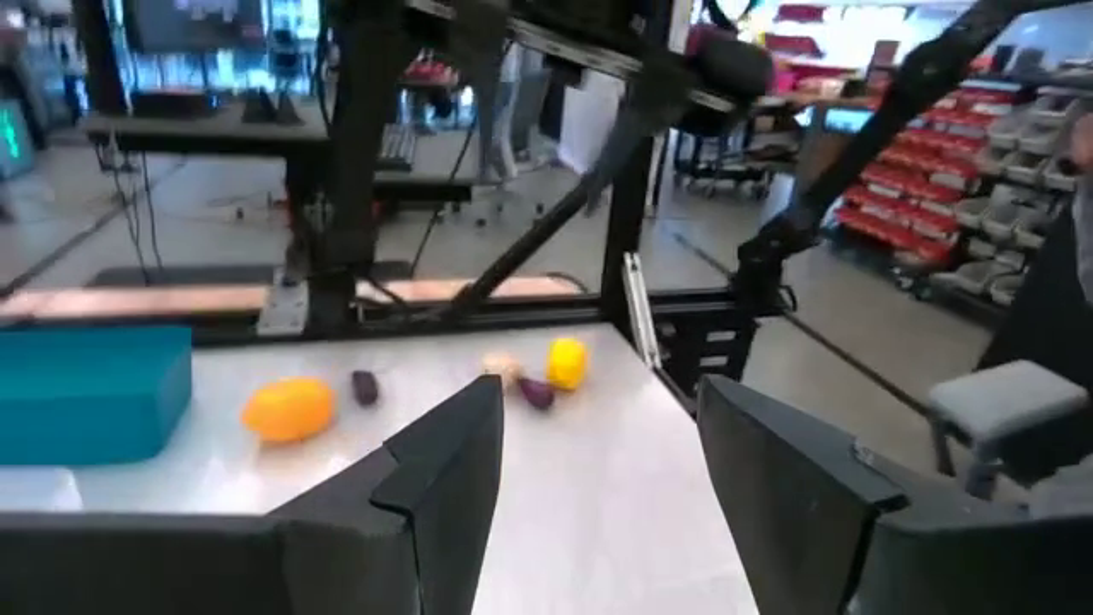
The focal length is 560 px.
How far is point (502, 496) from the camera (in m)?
0.459
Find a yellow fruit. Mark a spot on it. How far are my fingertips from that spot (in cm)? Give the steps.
Where the fingertips would meet: at (602, 409), depth ≈ 11.0 cm
Yellow fruit: at (291, 407), depth ≈ 48.0 cm
Ahead = object depth − fingertip depth = 48.0 − 11.0 = 37.0 cm
Right of the fingertips ≈ -23.6 cm
Down from the fingertips ≈ 6.4 cm
Total distance = √(ahead² + right² + down²) = √(37.0² + (-23.6)² + 6.4²) = 44.3 cm
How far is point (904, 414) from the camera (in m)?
2.090
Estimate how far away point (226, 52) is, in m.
1.051
